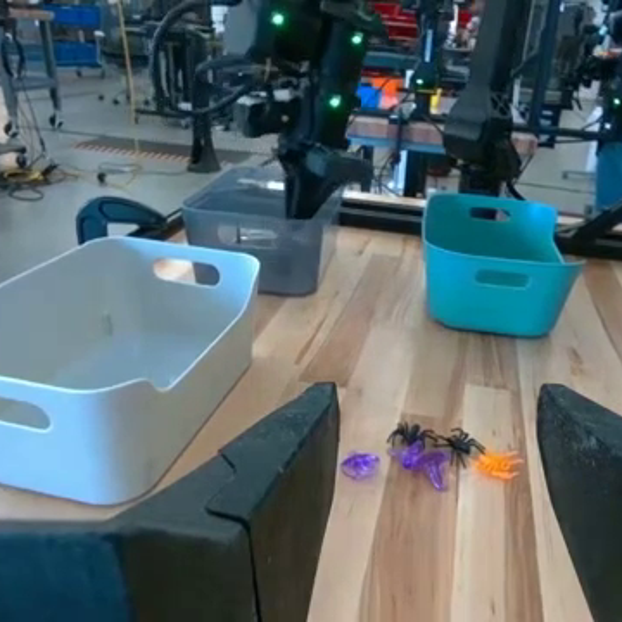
Comparing the white bin at x=71, y=374 with the black spider at x=460, y=441, which one lies closer to the fingertips of the gripper?
(A) the black spider (B) the white bin
A
Should the teal bin at x=501, y=277 go left or right, in this view, to end up in line with the gripper?
(A) left (B) right
A
Which direction on screen, down or up, brings the teal bin at x=501, y=277 to the black spider at x=460, y=441?
(A) up (B) down
B
